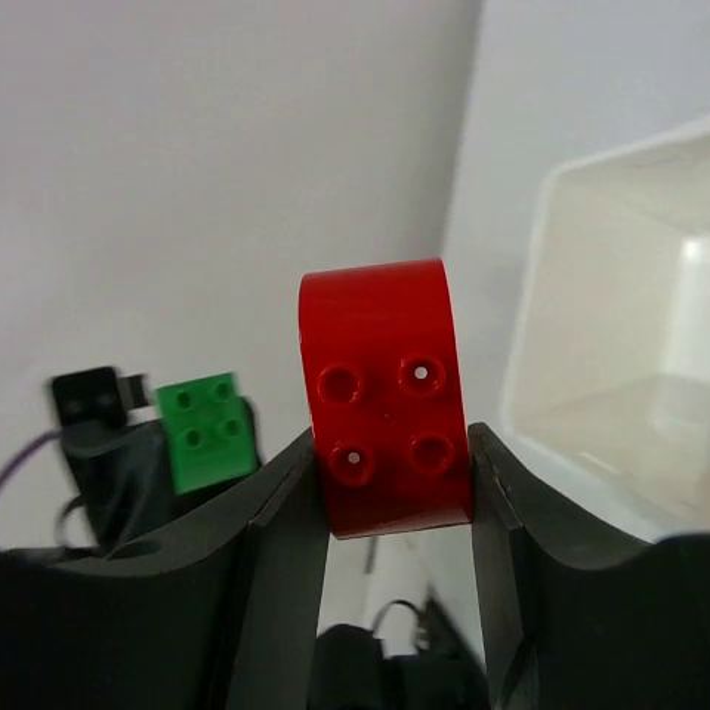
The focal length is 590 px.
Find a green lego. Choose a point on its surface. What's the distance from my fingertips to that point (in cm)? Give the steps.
Where the fingertips would meet: pixel (402, 435), depth ≈ 14.9 cm
Green lego: pixel (204, 414), depth ≈ 25.3 cm
Forward = object depth - fingertip depth = 25.3 - 14.9 = 10.4 cm
Right of the fingertips ≈ -8.9 cm
Down from the fingertips ≈ 0.5 cm
Straight-line distance = √(forward² + right² + down²) = √(10.4² + (-8.9)² + 0.5²) = 13.7 cm
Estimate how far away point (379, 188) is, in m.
0.74
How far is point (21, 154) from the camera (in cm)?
60.8
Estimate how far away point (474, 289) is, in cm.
60.1
